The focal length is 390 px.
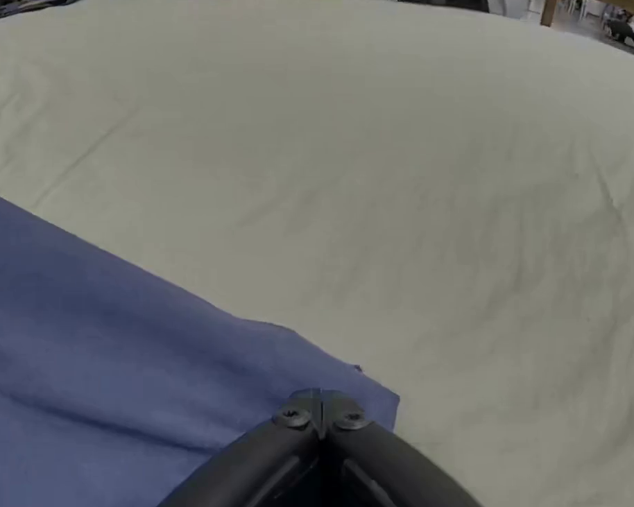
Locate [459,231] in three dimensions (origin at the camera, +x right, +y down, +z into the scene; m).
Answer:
(0.085, -0.012, 0.224)

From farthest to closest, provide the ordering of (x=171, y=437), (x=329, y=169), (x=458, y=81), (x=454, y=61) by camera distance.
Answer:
(x=454, y=61) > (x=458, y=81) > (x=329, y=169) > (x=171, y=437)

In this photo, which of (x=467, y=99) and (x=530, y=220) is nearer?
(x=530, y=220)

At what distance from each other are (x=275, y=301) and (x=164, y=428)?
0.083 m

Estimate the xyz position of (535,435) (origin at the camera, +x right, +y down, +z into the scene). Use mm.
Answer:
(90, 77, 137)

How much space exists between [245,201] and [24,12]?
1.135 meters

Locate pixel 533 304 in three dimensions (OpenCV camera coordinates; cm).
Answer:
(11.3, 2.8, 18.6)

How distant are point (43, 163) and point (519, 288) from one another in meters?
0.348

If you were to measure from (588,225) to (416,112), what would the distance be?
0.180 meters

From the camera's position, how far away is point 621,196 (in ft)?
0.845

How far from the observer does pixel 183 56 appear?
1.414 ft

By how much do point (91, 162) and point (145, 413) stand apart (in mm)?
194

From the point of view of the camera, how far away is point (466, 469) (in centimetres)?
13.0

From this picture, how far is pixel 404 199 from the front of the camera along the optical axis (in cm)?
24.3

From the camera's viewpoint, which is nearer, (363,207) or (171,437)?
(171,437)

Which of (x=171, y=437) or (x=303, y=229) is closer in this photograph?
(x=171, y=437)

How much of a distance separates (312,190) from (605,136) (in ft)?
1.088

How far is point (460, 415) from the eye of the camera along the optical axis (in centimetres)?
14.7

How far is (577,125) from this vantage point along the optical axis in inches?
13.71

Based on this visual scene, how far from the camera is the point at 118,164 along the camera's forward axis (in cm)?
26.2

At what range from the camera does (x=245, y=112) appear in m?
0.320

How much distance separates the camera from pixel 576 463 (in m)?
0.126

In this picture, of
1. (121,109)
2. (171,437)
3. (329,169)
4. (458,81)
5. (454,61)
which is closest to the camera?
(171,437)
